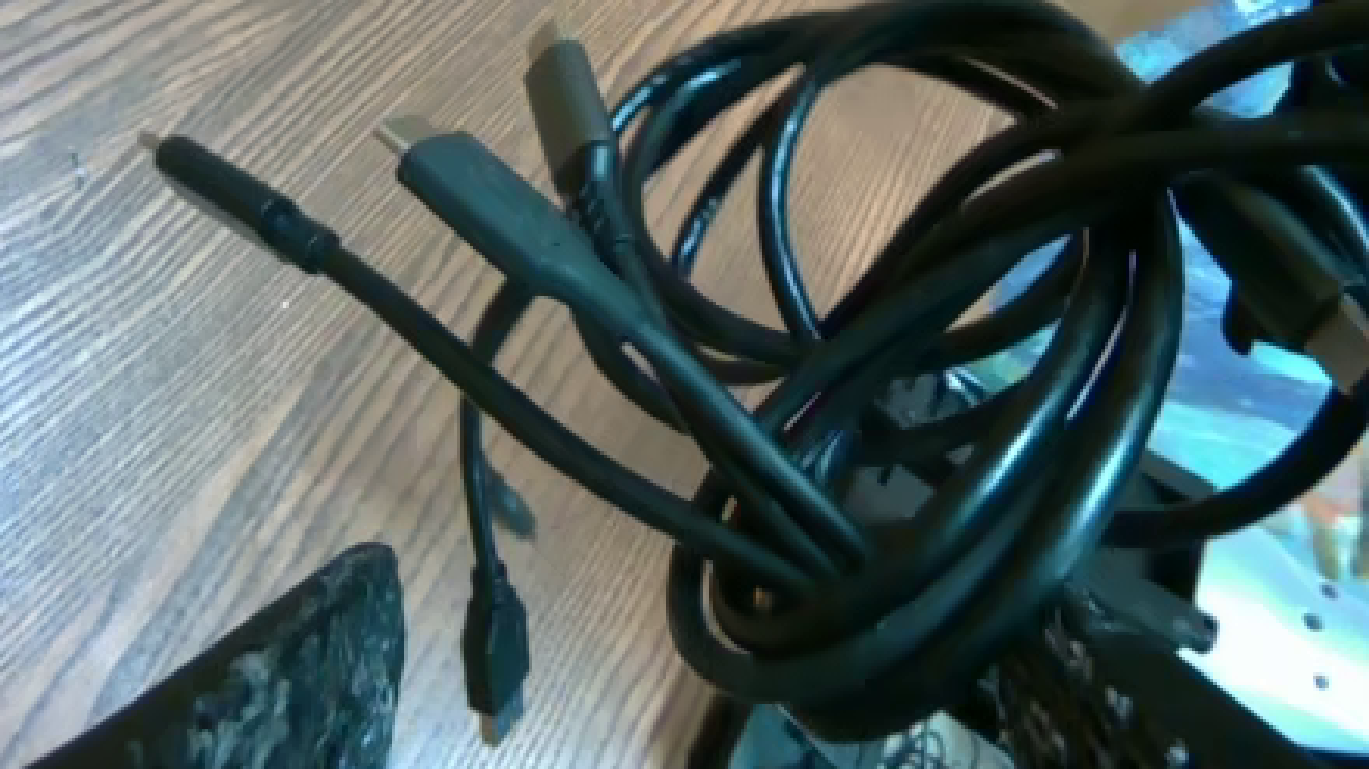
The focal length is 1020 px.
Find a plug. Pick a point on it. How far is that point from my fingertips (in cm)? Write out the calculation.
Where the fingertips would meet: at (708, 602), depth ≈ 9.5 cm
Plug: at (499, 621), depth ≈ 34.8 cm
Forward = object depth - fingertip depth = 34.8 - 9.5 = 25.3 cm
Right of the fingertips ≈ -7.5 cm
Down from the fingertips ≈ 9.6 cm
Total distance = sqrt(forward^2 + right^2 + down^2) = sqrt(25.3^2 + (-7.5)^2 + 9.6^2) = 28.1 cm
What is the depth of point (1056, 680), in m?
0.080
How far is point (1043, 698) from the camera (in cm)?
8.4
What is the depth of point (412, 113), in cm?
39.1
